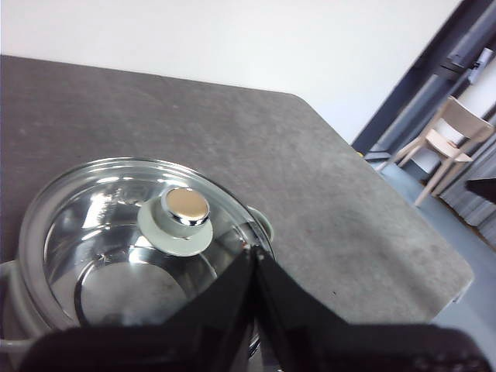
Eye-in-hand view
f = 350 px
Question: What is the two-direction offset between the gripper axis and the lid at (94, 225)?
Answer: Left 17.2 cm and down 10.1 cm.

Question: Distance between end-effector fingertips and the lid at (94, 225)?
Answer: 30.2 cm.

